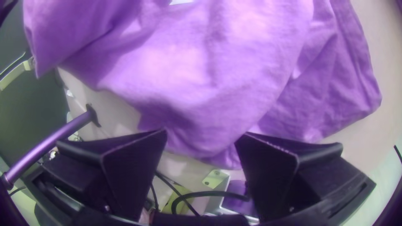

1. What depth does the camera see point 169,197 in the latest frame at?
29.3 cm
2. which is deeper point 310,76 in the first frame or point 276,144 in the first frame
Point 310,76 in the first frame
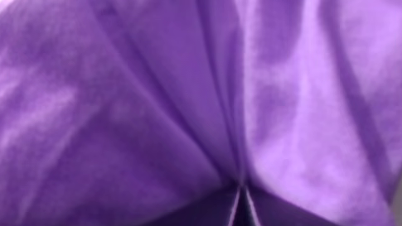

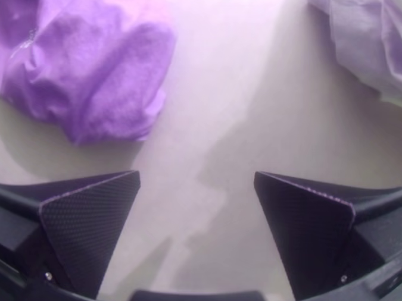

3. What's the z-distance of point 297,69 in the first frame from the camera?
9.3 cm
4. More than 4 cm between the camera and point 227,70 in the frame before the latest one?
Yes
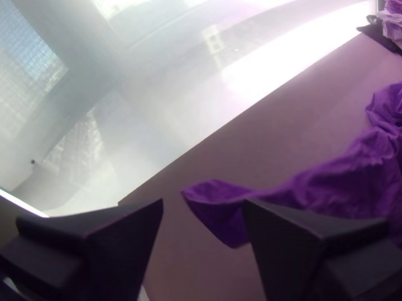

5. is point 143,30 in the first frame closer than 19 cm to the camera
Yes
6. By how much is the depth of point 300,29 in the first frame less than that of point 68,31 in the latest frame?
18.6 cm
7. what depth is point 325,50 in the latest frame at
41.0 cm
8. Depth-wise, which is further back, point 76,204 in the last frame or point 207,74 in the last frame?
Point 76,204 in the last frame
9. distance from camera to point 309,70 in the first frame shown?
9.0 cm
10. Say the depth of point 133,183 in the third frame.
10.7 cm
